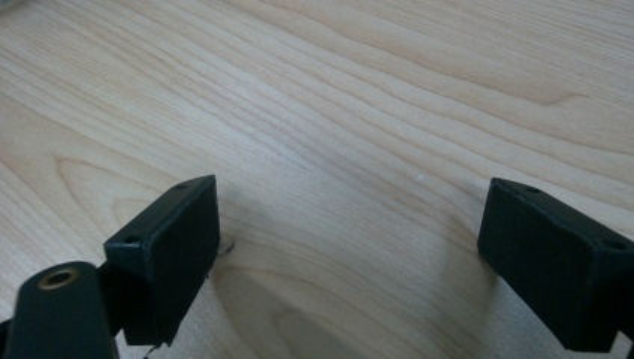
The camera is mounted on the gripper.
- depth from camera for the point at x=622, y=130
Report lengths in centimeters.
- About 12.0 centimeters.
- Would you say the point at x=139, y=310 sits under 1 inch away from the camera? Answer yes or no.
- no
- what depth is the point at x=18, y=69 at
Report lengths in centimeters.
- 14.0 centimeters from the camera.
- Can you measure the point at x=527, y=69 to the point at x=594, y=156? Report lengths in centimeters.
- ~4.4 centimeters
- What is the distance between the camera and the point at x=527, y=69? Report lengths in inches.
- Somewhere near 5.3 inches.
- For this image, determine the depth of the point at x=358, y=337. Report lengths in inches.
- About 3.6 inches.
